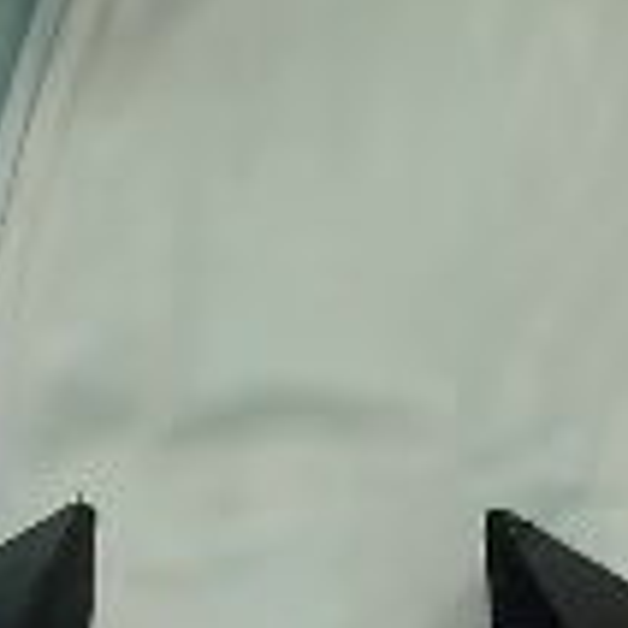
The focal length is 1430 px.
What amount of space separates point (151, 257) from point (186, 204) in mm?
11

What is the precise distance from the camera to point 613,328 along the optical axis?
1.156 ft

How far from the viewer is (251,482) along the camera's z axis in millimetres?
303

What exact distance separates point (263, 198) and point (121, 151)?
0.034 meters

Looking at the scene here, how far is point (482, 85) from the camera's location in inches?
10.78

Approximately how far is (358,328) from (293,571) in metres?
0.070

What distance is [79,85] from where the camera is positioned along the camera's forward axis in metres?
0.221

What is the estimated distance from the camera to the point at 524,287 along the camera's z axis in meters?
0.319

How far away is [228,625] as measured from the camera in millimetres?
330

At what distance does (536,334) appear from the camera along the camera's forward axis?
13.10 inches

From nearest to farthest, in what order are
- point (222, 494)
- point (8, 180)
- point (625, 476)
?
point (8, 180)
point (222, 494)
point (625, 476)

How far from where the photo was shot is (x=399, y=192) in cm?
27.8

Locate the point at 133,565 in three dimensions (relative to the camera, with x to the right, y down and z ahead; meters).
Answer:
(-0.038, 0.053, 0.297)

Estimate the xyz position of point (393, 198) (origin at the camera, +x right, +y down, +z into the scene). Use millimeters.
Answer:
(16, -22, 278)

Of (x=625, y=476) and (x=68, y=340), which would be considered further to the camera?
(x=625, y=476)

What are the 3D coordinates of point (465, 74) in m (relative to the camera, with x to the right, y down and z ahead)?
(0.028, -0.045, 0.269)

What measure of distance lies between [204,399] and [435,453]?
3.14 inches

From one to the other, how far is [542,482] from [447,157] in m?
0.129

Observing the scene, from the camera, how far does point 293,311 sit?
279 mm

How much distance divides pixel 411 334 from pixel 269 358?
37 mm

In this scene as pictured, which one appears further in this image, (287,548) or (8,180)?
(287,548)

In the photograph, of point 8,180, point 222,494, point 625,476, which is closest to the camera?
point 8,180

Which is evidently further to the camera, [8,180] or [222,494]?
[222,494]
